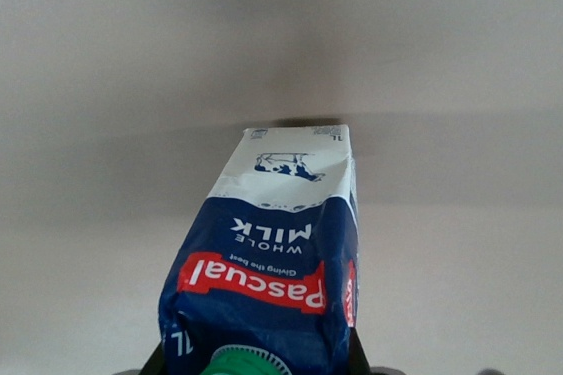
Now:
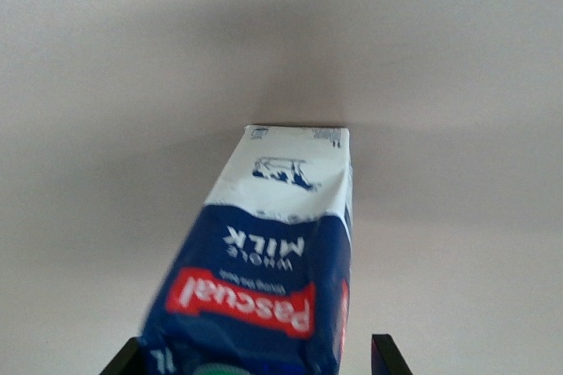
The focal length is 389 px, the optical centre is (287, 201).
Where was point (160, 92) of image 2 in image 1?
[164, 81]
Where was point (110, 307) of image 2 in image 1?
[109, 283]
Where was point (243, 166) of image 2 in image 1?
[245, 162]
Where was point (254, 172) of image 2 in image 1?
[256, 167]
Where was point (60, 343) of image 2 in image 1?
[60, 316]
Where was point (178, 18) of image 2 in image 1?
[184, 11]
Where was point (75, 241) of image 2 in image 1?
[77, 220]
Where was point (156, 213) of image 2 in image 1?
[157, 196]
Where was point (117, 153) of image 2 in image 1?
[121, 137]
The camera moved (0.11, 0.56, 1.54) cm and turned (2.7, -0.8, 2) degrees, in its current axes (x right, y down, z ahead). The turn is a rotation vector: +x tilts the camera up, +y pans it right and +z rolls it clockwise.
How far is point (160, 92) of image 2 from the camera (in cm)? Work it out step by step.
Match in image 1: (164, 81)
Lens distortion: small
Corrected for the turn = (164, 81) rotated by (-2.7, 0.8, -2) degrees = (168, 105)
Disparity in y = 105 − 92 = 13 px
Pixels from centre = 105 − 201 = -96 px
Depth = (focal length × move down − pixels from centre × move ahead) / disparity = (389 × 0.56 − (-96) × 1.54) / 13 = (217.84 − (-147.84)) / 13 = 365.68 / 13 = 28.1 cm
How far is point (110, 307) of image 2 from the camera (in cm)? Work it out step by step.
Match in image 1: (109, 283)
Lens distortion: small
Corrected for the turn = (109, 283) rotated by (-2.7, 0.8, -2) degrees = (117, 308)
Disparity in x = 117 − 110 = 7 px, too small to triangulate
Depth ≈ 41.9 cm
